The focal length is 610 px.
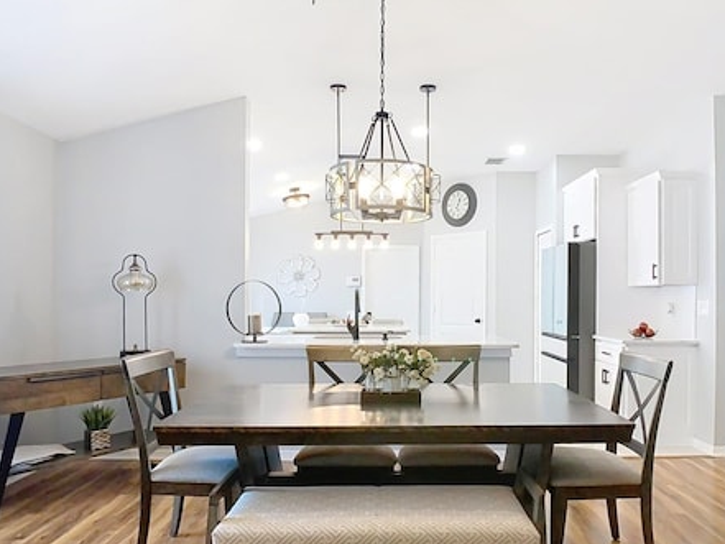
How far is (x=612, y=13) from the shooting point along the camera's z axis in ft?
11.3

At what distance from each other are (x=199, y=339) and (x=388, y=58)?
2406 millimetres

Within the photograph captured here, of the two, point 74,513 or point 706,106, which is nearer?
point 74,513

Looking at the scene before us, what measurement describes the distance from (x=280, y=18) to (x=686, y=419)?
13.7 ft

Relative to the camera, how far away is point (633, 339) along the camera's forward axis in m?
4.77

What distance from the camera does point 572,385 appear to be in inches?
214

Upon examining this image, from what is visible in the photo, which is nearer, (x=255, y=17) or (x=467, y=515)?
(x=467, y=515)

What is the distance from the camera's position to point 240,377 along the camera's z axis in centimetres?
458

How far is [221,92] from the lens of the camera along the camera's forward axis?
15.0ft

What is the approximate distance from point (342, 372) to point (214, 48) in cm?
230

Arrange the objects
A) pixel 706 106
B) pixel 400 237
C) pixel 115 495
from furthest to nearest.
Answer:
pixel 400 237 > pixel 706 106 > pixel 115 495

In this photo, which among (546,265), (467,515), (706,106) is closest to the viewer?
(467,515)

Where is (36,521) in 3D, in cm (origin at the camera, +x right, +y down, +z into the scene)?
(-175, 135, 331)

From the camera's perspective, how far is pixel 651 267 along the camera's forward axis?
4860 mm

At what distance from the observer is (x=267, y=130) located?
5.58 metres

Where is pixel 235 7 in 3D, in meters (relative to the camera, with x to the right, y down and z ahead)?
(-0.66, -1.39, 3.37)

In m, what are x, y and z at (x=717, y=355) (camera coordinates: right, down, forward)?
(2.71, 0.64, 4.53)

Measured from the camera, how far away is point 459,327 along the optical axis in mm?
7762

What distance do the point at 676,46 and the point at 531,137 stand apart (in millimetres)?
2098

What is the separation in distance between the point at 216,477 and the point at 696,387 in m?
3.90

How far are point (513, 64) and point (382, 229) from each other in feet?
15.4

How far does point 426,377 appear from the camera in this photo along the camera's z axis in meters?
2.71

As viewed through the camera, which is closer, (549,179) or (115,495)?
(115,495)
